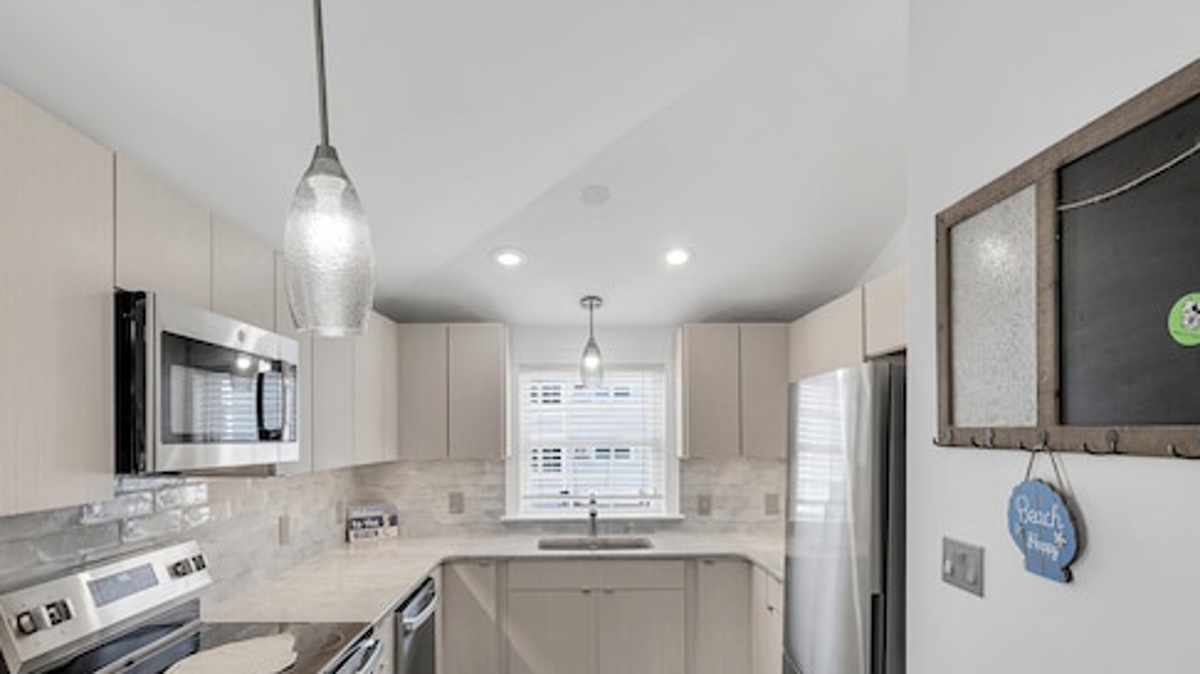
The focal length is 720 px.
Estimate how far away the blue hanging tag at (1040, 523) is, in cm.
129.9
